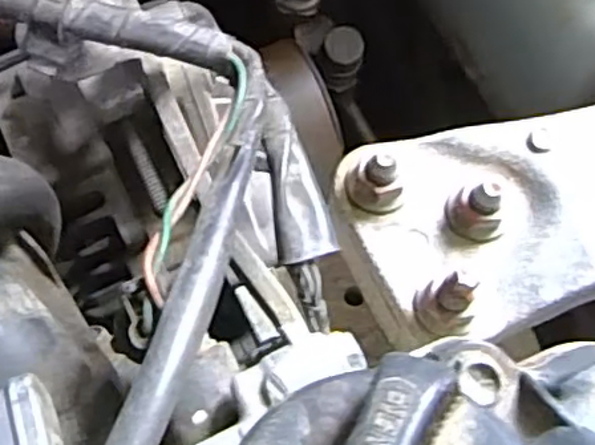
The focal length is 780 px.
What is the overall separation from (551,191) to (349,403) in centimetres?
13.2

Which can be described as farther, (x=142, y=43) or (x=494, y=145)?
(x=494, y=145)

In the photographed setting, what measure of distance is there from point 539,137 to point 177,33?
0.112 metres

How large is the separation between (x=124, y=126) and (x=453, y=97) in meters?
0.196

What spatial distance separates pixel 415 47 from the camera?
39.7 centimetres

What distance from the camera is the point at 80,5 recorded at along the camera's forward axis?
186 millimetres

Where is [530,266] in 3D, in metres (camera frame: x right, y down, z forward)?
(0.066, 0.013, 0.224)

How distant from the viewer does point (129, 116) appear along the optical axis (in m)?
0.234

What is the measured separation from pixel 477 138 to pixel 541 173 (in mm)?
21

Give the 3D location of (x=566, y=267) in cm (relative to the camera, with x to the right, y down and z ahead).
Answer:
(7.5, 1.3, 22.0)

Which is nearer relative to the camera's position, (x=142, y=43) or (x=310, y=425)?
(x=310, y=425)

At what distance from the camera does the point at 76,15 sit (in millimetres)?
186

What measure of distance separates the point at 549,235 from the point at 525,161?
2.4cm

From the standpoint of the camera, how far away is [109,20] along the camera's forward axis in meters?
0.186

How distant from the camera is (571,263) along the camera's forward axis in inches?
8.65

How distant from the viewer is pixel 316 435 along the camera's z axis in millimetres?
119

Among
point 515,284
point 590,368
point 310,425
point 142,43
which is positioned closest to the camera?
point 310,425

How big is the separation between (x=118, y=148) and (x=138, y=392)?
13.7cm

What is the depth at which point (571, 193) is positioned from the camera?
0.748ft

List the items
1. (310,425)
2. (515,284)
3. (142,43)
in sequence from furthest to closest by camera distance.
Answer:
1. (515,284)
2. (142,43)
3. (310,425)

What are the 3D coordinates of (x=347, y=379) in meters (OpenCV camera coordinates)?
(0.008, 0.025, 0.124)

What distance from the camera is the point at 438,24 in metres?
0.381

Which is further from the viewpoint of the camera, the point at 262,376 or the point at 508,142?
the point at 508,142
